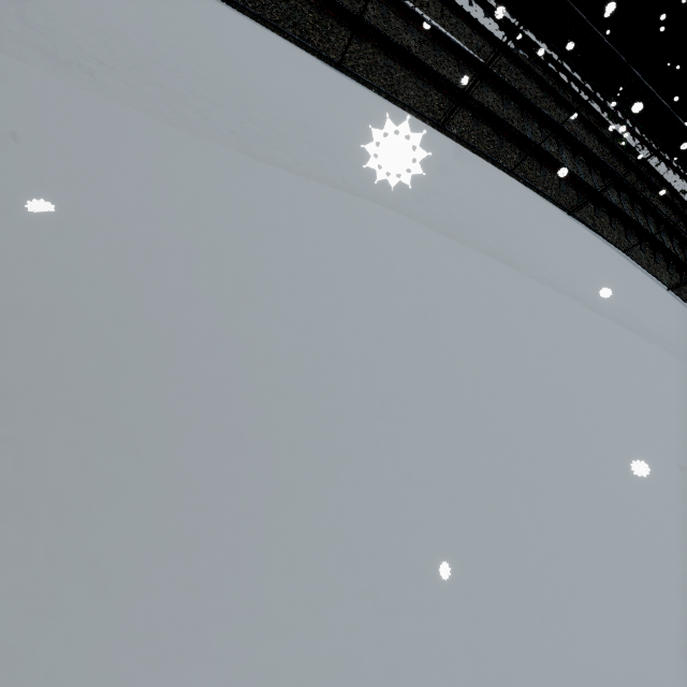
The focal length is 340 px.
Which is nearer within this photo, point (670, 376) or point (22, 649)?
point (22, 649)

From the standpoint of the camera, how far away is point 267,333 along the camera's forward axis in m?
2.61

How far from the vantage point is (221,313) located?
2.49 m

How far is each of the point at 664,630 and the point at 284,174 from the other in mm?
5847

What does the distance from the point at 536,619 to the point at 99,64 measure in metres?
6.05

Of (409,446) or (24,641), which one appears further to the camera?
(409,446)

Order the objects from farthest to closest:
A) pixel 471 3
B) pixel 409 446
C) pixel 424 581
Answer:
1. pixel 471 3
2. pixel 409 446
3. pixel 424 581

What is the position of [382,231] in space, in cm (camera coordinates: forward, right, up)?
(380, 43, 124)

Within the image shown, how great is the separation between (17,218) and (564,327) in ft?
19.4

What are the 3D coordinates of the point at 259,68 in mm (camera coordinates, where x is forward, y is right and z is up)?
(4227, -1037, 3388)

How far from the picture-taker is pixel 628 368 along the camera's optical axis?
542 cm

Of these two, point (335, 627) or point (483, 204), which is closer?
point (335, 627)

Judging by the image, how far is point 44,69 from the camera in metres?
2.96

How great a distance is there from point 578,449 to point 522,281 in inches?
91.0

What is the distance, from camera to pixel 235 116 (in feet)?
12.1

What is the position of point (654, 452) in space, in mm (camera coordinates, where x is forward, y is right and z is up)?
(4715, 4265, -1495)

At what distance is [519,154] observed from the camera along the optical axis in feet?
23.6

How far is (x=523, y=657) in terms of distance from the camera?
99.4 inches

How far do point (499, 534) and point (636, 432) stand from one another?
3.28 meters

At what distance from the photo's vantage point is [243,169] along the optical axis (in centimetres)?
318

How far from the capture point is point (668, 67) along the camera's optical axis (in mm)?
17391

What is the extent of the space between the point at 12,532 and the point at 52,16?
421cm

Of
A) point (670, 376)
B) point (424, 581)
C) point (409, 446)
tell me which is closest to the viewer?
point (424, 581)
